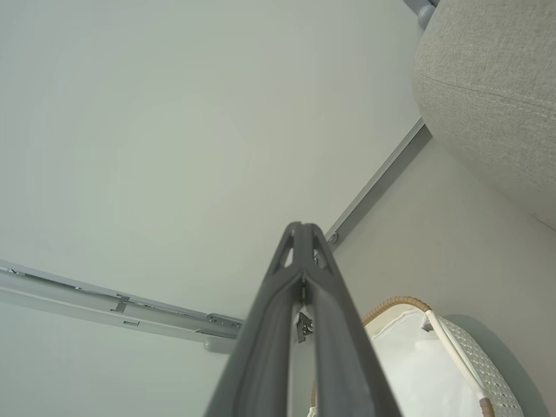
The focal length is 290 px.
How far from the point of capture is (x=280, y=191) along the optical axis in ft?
2.297

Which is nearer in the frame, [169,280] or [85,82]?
[85,82]

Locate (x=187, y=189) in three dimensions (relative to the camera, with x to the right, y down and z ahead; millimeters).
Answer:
(-207, -45, 667)

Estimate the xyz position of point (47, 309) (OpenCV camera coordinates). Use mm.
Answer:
(-526, 232, 659)

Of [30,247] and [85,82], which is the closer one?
[85,82]

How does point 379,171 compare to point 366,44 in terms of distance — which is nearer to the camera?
point 366,44

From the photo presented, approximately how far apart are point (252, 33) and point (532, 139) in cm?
47.9

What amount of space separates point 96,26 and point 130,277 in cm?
59.3

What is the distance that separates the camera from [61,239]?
69.1 centimetres

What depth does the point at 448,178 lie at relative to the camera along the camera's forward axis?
593 millimetres

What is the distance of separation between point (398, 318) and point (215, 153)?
0.480 meters

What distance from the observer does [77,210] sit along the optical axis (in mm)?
657

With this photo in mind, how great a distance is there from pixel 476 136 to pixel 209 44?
0.467 metres

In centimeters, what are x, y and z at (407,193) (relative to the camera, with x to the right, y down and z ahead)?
(32.0, -3.6, 68.3)

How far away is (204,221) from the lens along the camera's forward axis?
0.722 metres

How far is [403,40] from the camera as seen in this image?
1.772 feet

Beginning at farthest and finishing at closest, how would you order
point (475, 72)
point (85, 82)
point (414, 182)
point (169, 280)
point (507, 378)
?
point (169, 280) → point (414, 182) → point (85, 82) → point (507, 378) → point (475, 72)

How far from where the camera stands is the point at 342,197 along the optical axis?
72.8 centimetres

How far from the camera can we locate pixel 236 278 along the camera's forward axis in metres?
0.841

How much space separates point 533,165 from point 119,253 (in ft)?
2.696

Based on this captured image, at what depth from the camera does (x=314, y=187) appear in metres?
0.703

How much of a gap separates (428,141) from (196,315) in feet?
2.750

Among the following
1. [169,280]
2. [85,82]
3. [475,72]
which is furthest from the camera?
[169,280]
